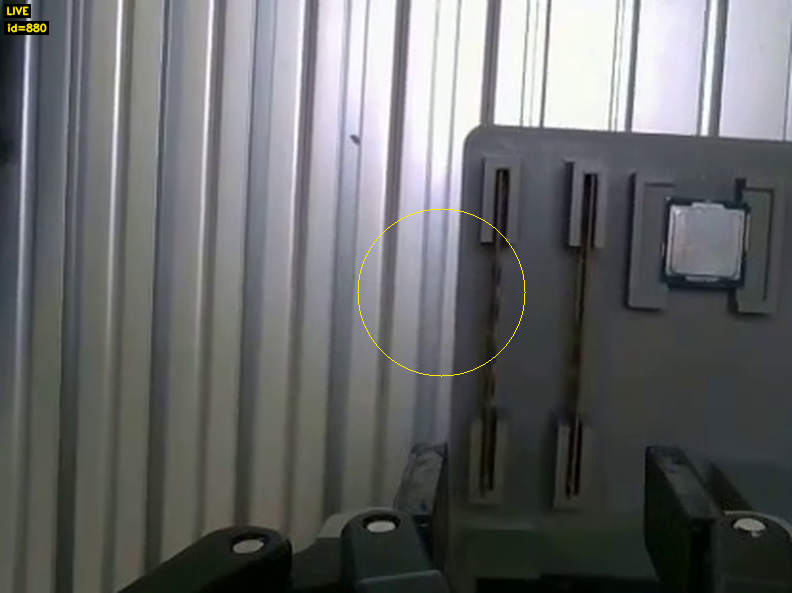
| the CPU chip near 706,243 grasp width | 1.3 inches |
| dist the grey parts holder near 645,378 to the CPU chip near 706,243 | 2.6 inches |
